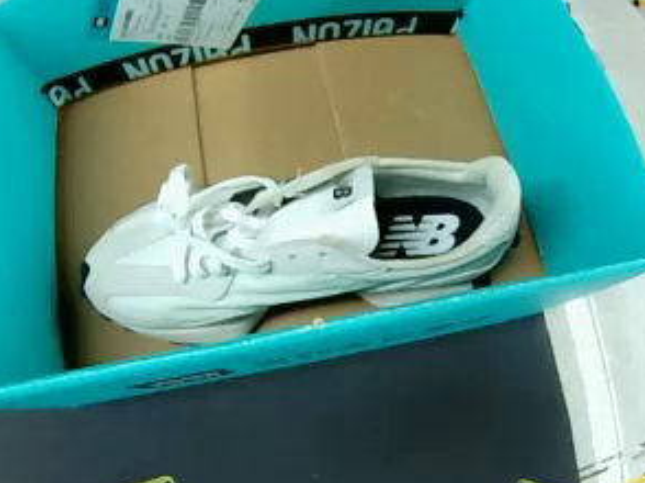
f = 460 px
Question: Depth reading at the point at (x=69, y=350)?
[A] 58 cm [B] 32 cm
Answer: B

Question: Length of the straight line joining the point at (x=488, y=93) and the point at (x=338, y=214)?
[A] 7 cm [B] 24 cm [C] 4 cm [D] 13 cm
Answer: B

Question: Depth of the point at (x=444, y=341) from the viewer?
[A] 33 cm [B] 19 cm
Answer: A

Question: How much farther from the viewer is the point at (x=338, y=440) than the point at (x=338, y=214)?
[A] 2 cm [B] 7 cm [C] 4 cm [D] 1 cm
Answer: B

Question: Could you estimate how far the point at (x=191, y=306) is from the camera?
[A] 4 cm [B] 14 cm [C] 7 cm [D] 28 cm
Answer: D

Question: Measure how far the point at (x=69, y=350) and the point at (x=338, y=440) are from each other.
[A] 151 cm [B] 80 cm [C] 42 cm [D] 22 cm
Answer: D

Question: Estimate the true distance between the point at (x=444, y=341) and the point at (x=338, y=275).
[A] 3 cm [B] 6 cm [C] 14 cm [D] 29 cm
Answer: C

Question: Camera-to-point at (x=488, y=93) range?
[A] 20 cm [B] 74 cm [C] 39 cm [D] 11 cm
Answer: C

